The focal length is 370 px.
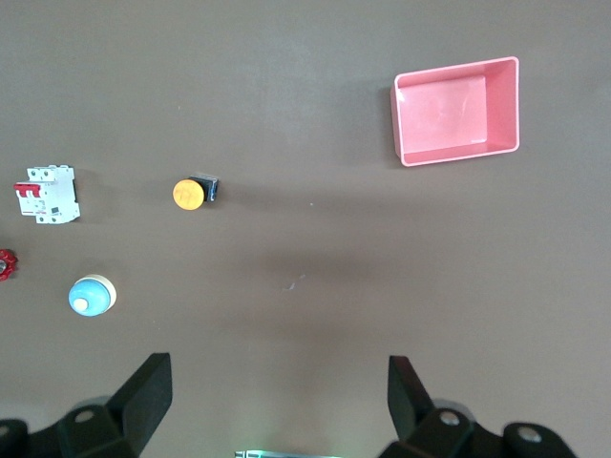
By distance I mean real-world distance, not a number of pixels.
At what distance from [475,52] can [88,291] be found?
25.35 inches

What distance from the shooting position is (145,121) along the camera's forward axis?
1.694 feet

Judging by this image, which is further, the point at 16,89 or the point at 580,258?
the point at 580,258

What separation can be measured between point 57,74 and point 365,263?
1.672 feet

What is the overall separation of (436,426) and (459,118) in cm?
48.6

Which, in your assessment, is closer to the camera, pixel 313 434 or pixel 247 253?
pixel 247 253

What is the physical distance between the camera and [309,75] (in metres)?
0.50

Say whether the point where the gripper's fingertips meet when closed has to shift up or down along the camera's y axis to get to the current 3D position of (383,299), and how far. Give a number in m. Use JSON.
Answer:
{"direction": "down", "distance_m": 0.048}

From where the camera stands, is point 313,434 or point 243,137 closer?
point 243,137

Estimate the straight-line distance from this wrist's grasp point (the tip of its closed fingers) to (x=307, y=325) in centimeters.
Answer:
43.9

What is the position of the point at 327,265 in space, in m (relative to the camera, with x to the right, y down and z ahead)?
(0.030, 0.054, 0.566)

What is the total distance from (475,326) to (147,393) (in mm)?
571

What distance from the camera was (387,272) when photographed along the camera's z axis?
567 mm

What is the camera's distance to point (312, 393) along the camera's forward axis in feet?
2.05

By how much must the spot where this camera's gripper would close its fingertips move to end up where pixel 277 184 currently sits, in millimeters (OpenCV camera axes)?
(-33, -126, 372)

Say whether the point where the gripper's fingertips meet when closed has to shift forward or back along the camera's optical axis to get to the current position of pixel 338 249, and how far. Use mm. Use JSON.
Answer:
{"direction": "forward", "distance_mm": 395}

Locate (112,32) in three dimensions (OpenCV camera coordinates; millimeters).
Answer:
(-261, -264, 488)

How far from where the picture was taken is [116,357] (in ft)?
2.02

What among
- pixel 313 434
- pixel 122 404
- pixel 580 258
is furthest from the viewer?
pixel 313 434

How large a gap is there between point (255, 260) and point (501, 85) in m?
0.41

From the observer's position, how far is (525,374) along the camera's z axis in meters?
0.61

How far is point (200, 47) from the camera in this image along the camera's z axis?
1.610 feet

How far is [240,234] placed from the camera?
55.6 cm

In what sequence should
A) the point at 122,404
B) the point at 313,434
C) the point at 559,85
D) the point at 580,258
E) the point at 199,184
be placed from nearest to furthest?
the point at 122,404 → the point at 199,184 → the point at 559,85 → the point at 580,258 → the point at 313,434

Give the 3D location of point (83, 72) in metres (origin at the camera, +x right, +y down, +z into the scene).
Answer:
(-0.307, -0.217, 0.501)

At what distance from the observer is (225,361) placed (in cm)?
61.2

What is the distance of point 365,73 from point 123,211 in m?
0.40
